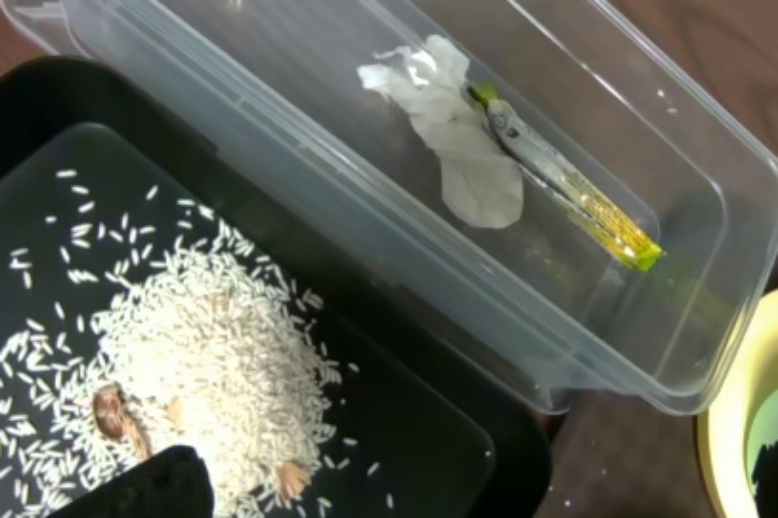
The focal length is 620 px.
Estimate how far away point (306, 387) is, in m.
0.278
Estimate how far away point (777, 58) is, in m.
0.458
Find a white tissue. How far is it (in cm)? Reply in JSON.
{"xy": [421, 83], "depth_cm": 30.1}
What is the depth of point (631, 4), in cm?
41.3
